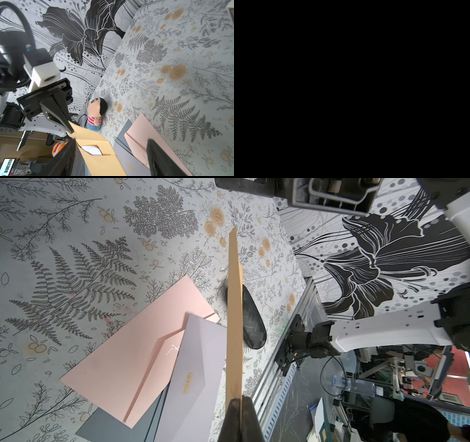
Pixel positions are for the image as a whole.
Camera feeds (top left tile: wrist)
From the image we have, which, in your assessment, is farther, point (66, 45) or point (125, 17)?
point (125, 17)

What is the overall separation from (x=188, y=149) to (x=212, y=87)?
137 mm

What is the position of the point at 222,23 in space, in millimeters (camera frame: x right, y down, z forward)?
(255, -146, 258)

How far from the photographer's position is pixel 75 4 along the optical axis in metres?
0.557

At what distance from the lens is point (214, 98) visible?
22.5 cm

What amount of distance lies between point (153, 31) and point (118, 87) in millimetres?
284

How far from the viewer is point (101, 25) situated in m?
0.654

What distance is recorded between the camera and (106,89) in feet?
2.063

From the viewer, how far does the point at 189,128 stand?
24.2 centimetres

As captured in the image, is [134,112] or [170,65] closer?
[170,65]

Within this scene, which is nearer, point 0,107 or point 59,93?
point 59,93

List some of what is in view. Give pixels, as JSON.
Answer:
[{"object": "envelope", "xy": [102, 153]}, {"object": "white letter paper", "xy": [92, 150]}]

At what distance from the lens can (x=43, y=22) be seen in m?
0.539

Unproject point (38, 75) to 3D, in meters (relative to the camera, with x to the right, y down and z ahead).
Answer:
(-0.110, -0.016, 0.134)

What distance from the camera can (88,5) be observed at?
0.581 meters

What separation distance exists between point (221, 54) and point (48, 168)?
352mm

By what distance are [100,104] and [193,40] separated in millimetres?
421

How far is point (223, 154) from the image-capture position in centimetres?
19.3
